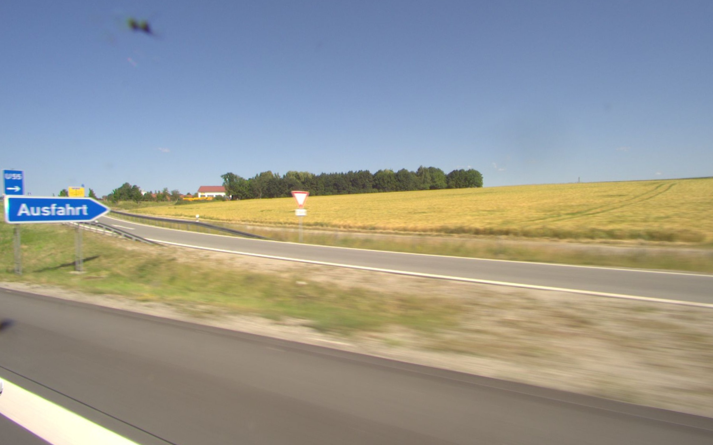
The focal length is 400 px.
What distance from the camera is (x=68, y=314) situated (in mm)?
6861

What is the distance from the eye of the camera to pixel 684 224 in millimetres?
28958

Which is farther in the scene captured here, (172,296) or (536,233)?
(536,233)

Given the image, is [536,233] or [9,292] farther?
[536,233]

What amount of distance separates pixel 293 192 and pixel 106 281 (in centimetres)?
1338

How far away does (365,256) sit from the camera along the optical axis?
14951mm

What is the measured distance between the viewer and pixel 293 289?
9866mm

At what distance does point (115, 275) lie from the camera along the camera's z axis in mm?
13985

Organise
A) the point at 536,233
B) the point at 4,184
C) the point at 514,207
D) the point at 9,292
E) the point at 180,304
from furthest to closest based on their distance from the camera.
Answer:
1. the point at 514,207
2. the point at 536,233
3. the point at 4,184
4. the point at 9,292
5. the point at 180,304

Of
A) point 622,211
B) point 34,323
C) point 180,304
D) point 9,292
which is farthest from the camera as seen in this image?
point 622,211

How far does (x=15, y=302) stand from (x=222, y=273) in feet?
16.6

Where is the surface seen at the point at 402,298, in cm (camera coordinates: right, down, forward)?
(92, 148, 805)

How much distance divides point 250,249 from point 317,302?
349 inches

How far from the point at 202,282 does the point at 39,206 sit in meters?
8.33

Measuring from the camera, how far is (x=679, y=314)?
6.06 meters

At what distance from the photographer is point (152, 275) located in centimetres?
1385

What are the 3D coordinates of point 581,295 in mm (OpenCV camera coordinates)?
(4213, 1311, 7446)

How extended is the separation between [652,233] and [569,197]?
50381 mm

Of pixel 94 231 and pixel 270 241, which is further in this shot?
pixel 94 231

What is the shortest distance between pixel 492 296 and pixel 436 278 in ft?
6.71

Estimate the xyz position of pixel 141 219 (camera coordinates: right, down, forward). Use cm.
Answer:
(-2514, -36, 4638)

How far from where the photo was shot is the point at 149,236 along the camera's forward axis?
2408cm

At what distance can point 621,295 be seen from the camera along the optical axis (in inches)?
295
